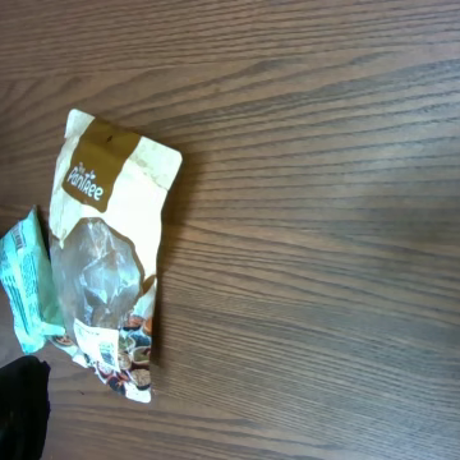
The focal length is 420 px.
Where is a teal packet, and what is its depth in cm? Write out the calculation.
Pixel: (17, 253)
Endpoints: (11, 230), (42, 345)
Size in the image = sqrt((42 - 11)**2 + (345 - 230)**2) = 119 px
Physical size ~ 11.5 cm
Distance from the camera = focal length * physical size / size in the image = 420 * 11.5 / 119 = 40.6 cm
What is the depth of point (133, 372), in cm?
34.0
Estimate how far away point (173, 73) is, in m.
0.324
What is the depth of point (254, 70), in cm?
29.7
